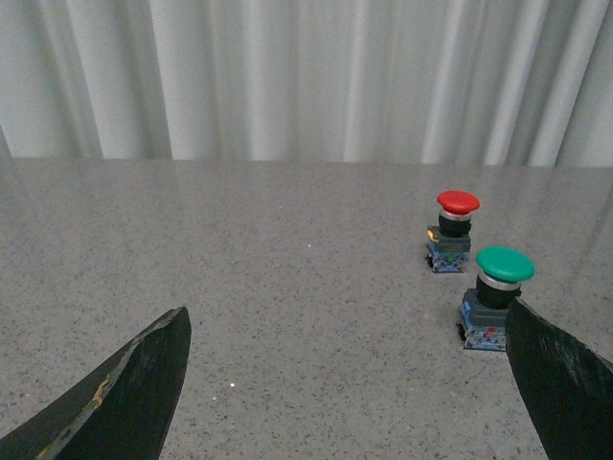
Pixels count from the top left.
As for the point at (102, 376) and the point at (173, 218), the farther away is the point at (173, 218).
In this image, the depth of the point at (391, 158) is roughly 69.2 cm.
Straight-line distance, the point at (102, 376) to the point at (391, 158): 67.1 cm.
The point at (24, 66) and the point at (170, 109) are 25.0 cm apart.
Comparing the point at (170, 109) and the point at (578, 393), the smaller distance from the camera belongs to the point at (578, 393).
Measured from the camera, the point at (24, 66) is 62.7 cm away.
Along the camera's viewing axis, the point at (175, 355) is 8.9 cm out.
